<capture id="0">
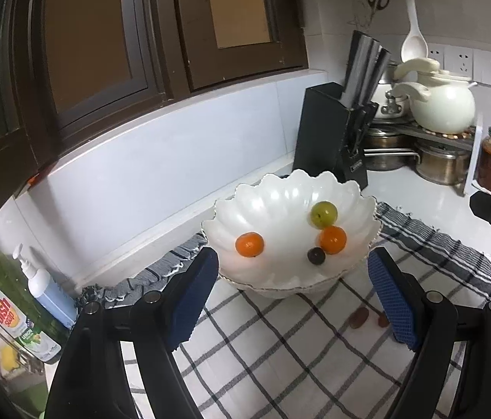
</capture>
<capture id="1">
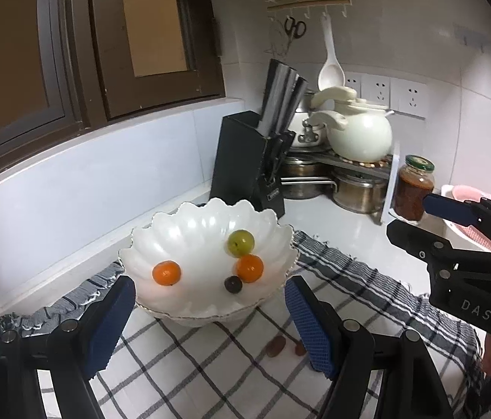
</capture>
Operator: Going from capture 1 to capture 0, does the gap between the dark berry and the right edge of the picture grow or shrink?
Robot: Shrink
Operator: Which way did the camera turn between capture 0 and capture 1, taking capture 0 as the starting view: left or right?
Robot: Right
